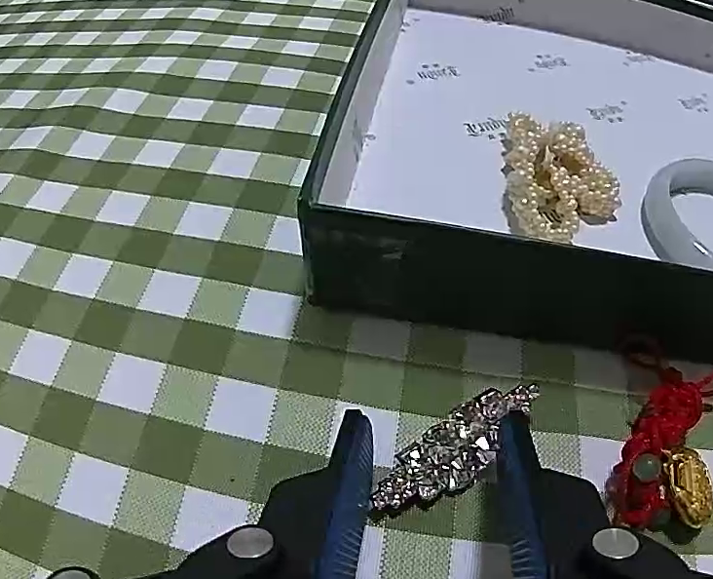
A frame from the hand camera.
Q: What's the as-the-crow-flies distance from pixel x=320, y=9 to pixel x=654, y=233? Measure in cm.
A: 20.1 centimetres.
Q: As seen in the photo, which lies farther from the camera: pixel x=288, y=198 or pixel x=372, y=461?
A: Pixel x=288, y=198.
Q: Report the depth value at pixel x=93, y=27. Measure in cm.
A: 26.9 centimetres.
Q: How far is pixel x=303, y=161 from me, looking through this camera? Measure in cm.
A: 19.7 centimetres.
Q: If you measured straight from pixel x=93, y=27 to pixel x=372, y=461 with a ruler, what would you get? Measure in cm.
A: 26.4 centimetres.
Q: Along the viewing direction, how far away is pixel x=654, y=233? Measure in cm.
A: 17.4 centimetres.
